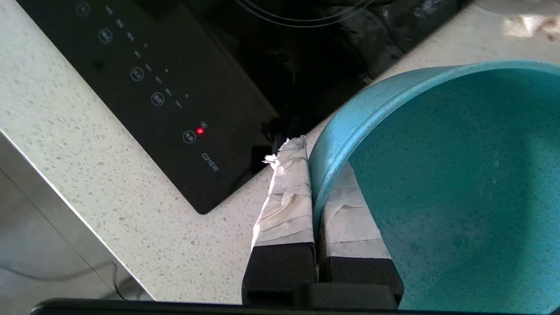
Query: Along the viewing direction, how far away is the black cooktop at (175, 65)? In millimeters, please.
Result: 277mm
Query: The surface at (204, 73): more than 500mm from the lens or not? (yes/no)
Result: no
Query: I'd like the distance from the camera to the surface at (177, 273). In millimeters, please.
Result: 301mm
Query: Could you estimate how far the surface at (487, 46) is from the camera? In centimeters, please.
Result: 28.2cm
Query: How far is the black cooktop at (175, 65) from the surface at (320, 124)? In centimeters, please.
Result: 15.5cm
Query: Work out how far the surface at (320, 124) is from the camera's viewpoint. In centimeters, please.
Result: 28.8cm
